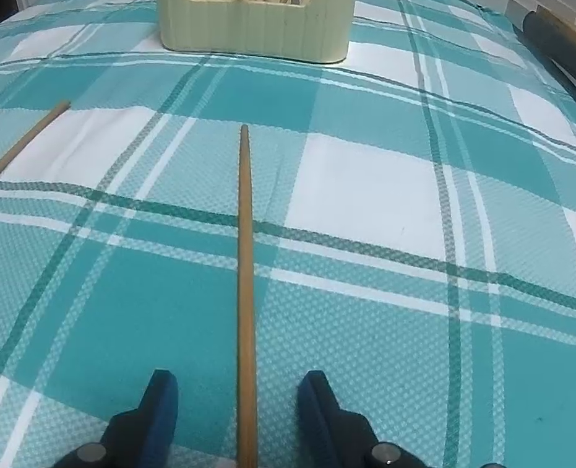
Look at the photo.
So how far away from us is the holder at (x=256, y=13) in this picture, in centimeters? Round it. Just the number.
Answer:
26
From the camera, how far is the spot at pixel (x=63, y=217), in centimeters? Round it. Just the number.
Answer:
16
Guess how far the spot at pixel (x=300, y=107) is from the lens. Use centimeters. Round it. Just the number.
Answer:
23
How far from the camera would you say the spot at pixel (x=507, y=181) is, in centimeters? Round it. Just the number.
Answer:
21
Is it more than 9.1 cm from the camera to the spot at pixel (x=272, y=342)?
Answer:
yes
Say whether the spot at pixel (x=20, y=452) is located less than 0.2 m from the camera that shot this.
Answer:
yes
